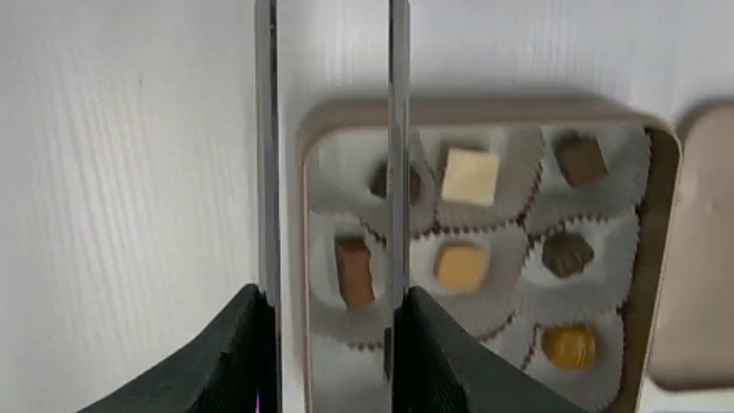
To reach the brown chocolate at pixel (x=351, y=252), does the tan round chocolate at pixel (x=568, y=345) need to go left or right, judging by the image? left
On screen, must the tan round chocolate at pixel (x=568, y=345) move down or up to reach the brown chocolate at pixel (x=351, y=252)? up
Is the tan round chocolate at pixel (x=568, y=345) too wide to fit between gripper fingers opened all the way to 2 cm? yes
